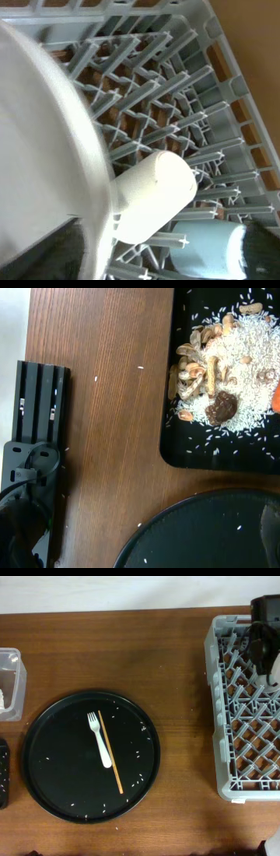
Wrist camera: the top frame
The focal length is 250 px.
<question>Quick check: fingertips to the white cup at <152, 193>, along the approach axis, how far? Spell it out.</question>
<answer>Thirteen centimetres</answer>
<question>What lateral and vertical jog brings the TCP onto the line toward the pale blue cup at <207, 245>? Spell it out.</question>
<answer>Right: five centimetres, down: fifteen centimetres</answer>
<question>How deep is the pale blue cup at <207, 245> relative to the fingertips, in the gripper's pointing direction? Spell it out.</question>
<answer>Fourteen centimetres</answer>
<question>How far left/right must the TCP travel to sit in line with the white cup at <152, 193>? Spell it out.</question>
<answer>Left: one centimetre</answer>
